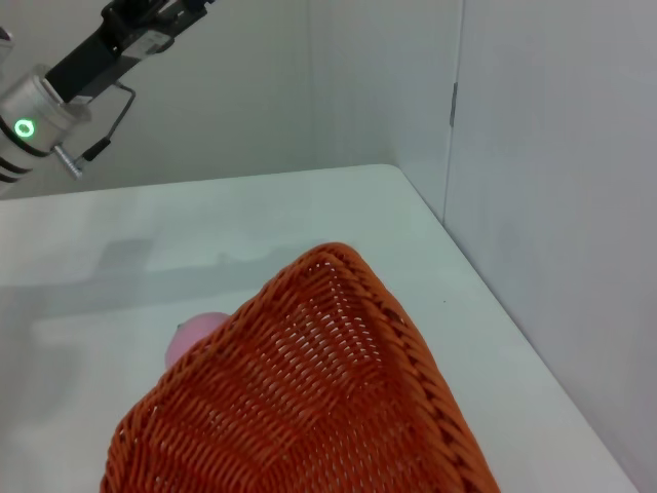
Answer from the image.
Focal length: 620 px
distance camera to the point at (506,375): 55 cm
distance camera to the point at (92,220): 82 cm
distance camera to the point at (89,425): 52 cm
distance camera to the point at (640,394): 43 cm
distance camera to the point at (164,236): 78 cm
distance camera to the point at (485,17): 58 cm
